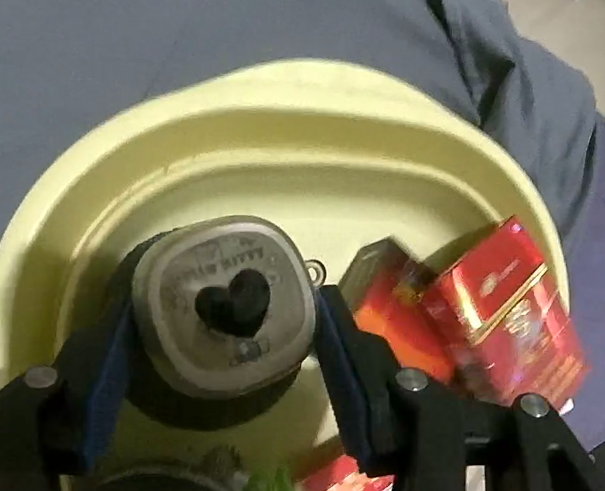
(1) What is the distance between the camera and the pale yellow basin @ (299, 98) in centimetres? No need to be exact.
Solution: ~15 cm.
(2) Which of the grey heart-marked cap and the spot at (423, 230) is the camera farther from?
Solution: The spot at (423, 230).
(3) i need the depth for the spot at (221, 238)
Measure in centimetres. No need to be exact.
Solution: ~10 cm.
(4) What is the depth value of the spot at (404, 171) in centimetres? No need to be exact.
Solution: ~18 cm.
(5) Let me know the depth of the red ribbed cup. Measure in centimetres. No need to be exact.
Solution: Not in this picture.
